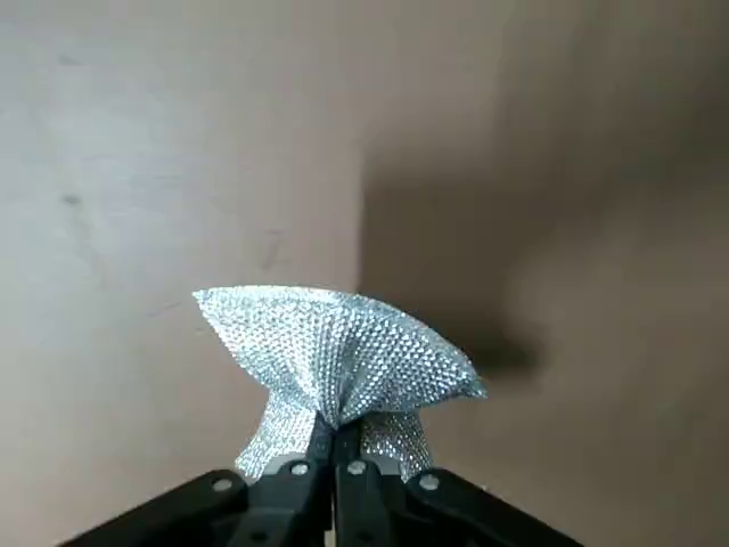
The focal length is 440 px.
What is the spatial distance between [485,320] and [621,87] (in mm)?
105

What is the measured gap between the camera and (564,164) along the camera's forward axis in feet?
0.528

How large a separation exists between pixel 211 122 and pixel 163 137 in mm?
21

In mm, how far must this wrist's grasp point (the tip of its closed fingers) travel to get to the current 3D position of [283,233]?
82

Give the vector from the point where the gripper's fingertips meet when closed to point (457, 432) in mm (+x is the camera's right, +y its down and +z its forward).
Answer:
(59, 32, 88)

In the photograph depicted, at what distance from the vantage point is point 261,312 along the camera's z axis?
13.4 centimetres

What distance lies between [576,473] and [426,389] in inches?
7.04

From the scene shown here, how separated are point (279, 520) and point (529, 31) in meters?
0.151

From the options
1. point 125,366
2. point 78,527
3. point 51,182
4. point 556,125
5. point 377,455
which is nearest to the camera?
point 377,455

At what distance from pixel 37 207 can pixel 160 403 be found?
0.122 meters

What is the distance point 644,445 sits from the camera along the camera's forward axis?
9.40 inches

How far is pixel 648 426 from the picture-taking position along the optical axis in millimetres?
231

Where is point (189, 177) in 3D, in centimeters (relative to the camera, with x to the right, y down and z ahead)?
(-7.0, -3.9, 17.4)

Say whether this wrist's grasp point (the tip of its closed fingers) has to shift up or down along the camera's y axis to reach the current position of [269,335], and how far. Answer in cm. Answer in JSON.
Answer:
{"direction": "up", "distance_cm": 3.6}

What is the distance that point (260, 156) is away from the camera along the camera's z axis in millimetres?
167

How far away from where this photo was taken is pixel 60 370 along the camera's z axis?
0.240m

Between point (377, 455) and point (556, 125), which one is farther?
point (556, 125)

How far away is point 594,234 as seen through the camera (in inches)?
6.87

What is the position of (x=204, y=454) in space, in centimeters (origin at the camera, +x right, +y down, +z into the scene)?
(-10.0, 11.0, 27.1)

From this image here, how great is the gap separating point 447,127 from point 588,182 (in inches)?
2.27

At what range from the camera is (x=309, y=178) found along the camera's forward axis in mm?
171

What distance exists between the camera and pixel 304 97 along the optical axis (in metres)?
0.154

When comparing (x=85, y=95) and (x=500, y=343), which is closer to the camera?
(x=85, y=95)

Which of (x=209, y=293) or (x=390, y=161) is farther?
(x=390, y=161)

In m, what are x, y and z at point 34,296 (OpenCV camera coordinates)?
(-0.161, 0.010, 0.212)

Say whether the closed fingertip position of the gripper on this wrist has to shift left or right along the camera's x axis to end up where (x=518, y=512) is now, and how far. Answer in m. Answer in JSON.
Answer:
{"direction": "right", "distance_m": 0.040}

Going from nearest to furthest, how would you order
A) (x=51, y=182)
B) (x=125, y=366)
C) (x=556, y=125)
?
(x=556, y=125), (x=51, y=182), (x=125, y=366)
